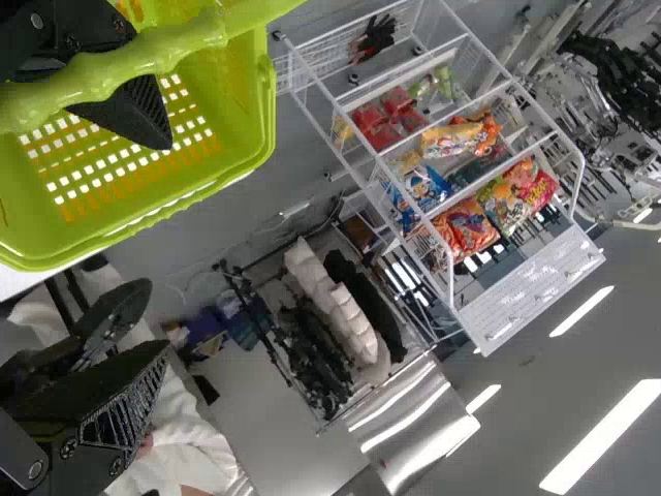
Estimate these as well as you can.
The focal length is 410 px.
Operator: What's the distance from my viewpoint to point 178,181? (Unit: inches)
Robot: It's 16.1 in away.
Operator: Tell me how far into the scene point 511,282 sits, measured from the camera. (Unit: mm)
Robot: The camera is 1607 mm from point 511,282.
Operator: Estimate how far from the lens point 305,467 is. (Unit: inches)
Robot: I'd estimate 170.8 in.
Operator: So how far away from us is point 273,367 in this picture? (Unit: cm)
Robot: 457.6 cm, roughly.
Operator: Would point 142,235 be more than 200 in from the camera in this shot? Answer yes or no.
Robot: No.
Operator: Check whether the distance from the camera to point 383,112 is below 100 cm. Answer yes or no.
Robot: No.
